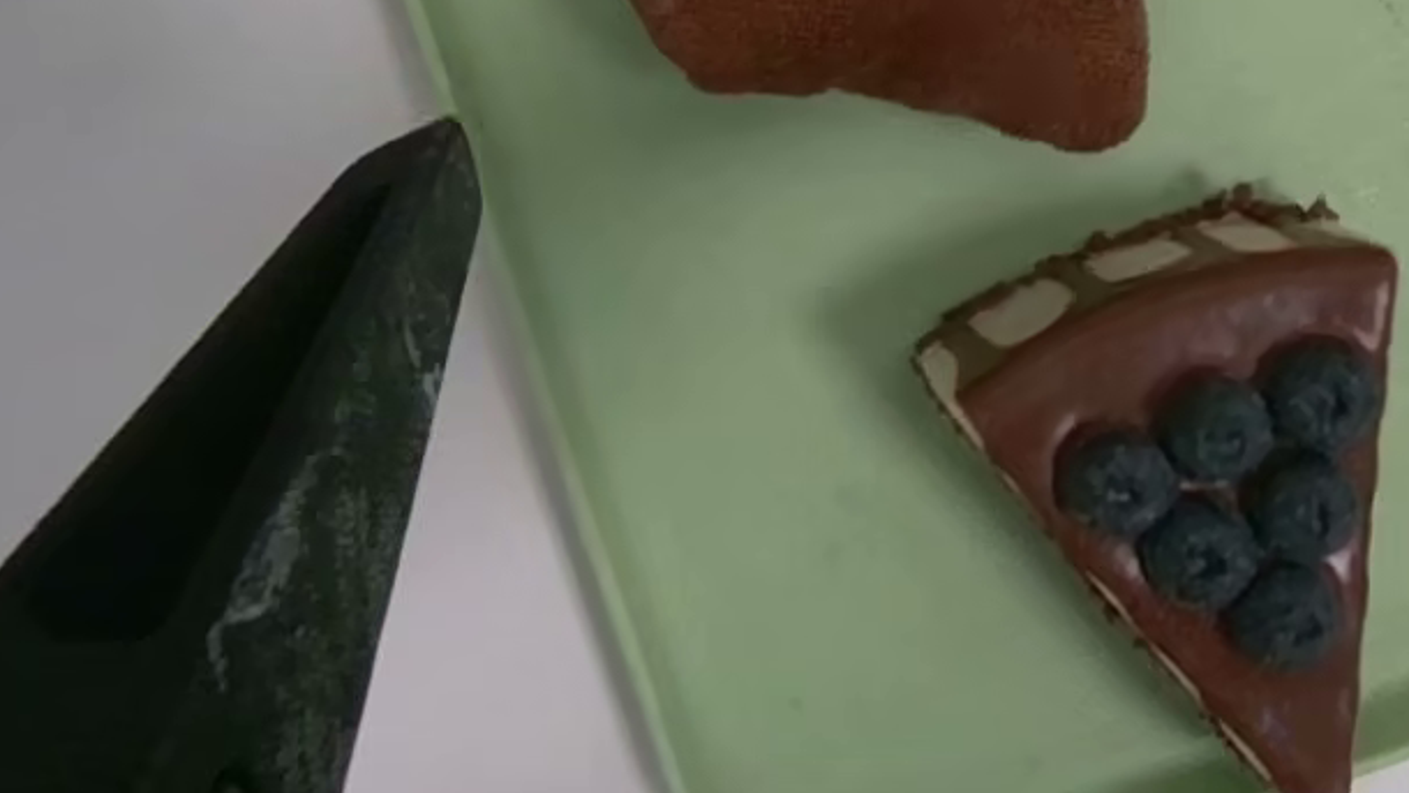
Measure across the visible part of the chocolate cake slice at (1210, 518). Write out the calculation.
Actual size ≈ 5.2 cm
Edges: (1107, 605), (1384, 374)
Size in pixels = √((1384 − 1107)² + (605 − 374)²) = 361 px
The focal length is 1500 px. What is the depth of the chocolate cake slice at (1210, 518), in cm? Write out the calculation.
Distance = focal length × actual size / size in pixels = 1500 × 5.2 / 361 = 21.6 cm
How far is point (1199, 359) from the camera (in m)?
0.217
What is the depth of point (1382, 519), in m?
0.265
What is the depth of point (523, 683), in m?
0.255
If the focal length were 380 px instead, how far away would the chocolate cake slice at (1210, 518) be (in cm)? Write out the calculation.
Distance = focal length × actual size / size in pixels = 380 × 5.2 / 361 = 5.5 cm
